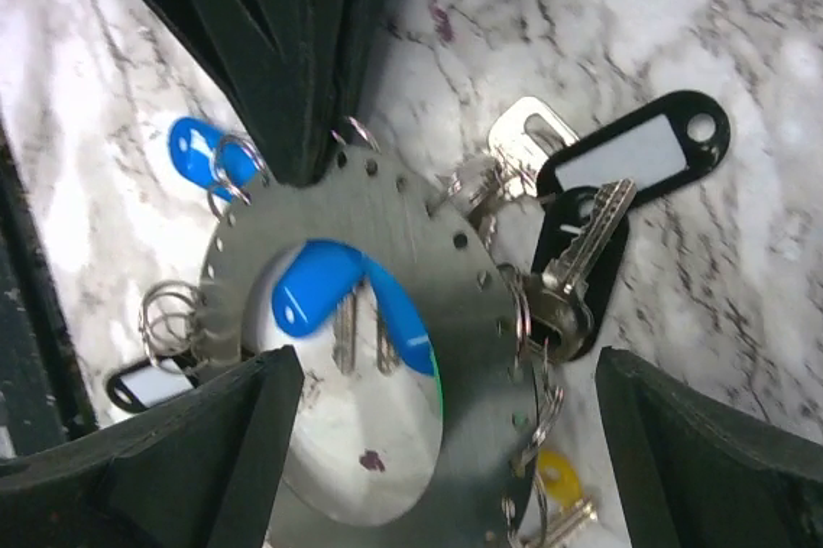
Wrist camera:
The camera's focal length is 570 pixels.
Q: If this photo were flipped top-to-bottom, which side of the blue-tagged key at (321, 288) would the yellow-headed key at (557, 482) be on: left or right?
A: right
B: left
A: A
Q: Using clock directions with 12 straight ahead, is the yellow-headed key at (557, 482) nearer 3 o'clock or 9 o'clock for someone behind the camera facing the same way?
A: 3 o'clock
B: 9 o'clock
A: A
